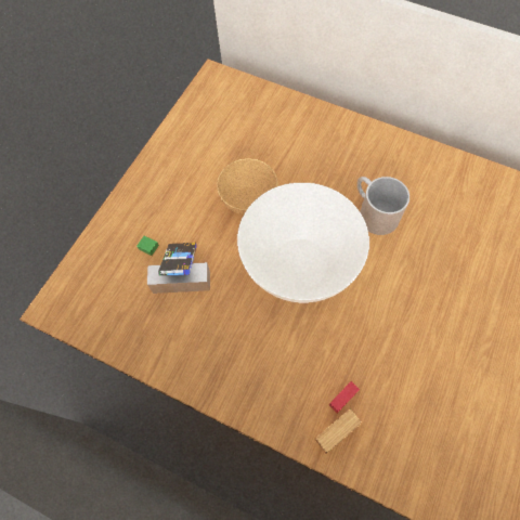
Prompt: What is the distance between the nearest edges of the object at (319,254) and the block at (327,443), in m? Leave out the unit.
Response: 0.201

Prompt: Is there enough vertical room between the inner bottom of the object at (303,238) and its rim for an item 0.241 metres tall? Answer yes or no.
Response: No.

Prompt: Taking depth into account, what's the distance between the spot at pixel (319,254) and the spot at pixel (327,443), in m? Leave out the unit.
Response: 0.378

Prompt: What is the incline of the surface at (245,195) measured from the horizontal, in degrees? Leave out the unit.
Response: 0

